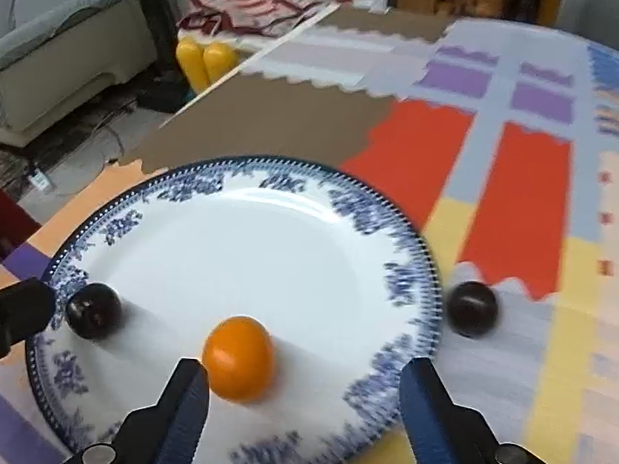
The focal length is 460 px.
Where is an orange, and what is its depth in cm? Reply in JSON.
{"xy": [237, 352], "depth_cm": 17.9}
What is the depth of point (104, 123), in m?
1.881
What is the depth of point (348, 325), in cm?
21.7
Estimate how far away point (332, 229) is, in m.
0.262
